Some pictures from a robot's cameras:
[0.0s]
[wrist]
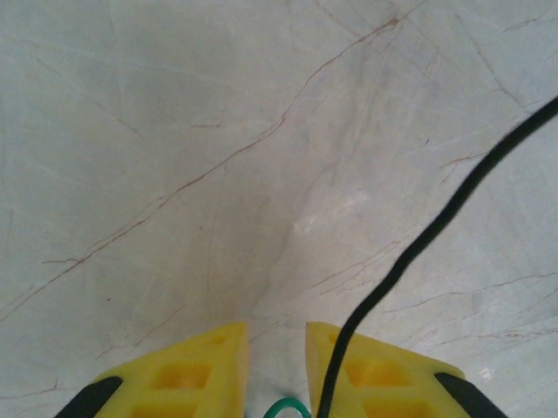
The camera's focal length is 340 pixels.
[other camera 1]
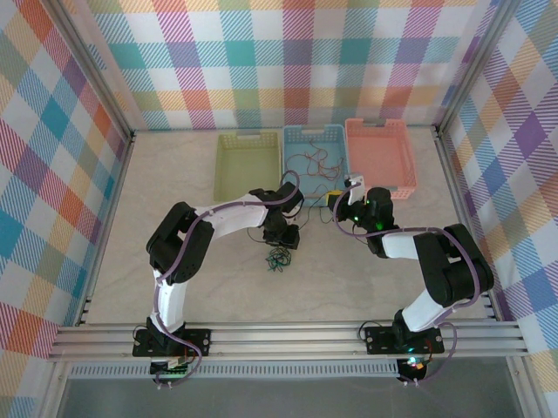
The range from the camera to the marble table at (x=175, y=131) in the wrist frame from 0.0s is 3.0 in.
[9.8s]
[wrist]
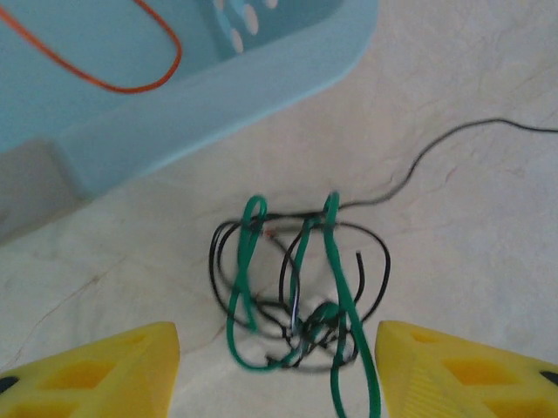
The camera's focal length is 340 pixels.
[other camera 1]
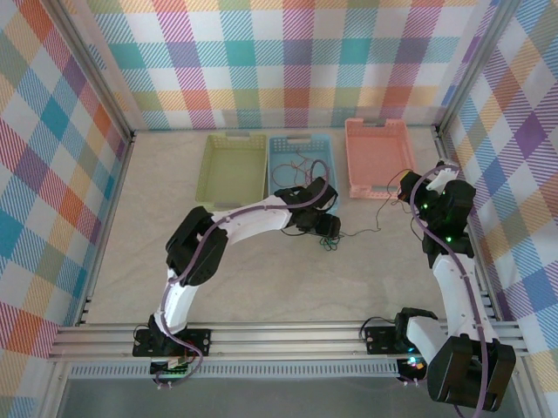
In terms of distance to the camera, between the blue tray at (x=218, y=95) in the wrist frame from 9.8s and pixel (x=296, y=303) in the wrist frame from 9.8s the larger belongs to pixel (x=296, y=303) in the wrist frame from 9.8s.
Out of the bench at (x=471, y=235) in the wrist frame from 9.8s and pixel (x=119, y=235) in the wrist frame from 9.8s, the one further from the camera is the bench at (x=471, y=235) in the wrist frame from 9.8s.
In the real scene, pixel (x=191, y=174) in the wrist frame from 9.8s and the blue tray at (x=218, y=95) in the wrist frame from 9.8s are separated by 3.3 in, point to point.
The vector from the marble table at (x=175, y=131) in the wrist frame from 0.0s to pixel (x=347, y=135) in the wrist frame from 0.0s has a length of 1.7 in.
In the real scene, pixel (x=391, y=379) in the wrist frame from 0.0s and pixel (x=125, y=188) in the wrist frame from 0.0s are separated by 2.8 in, point to point.
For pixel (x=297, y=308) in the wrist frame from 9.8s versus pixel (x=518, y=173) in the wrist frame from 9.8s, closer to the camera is pixel (x=297, y=308) in the wrist frame from 9.8s.
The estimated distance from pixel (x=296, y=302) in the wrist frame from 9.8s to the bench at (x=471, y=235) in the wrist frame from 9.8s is 4.3 in.
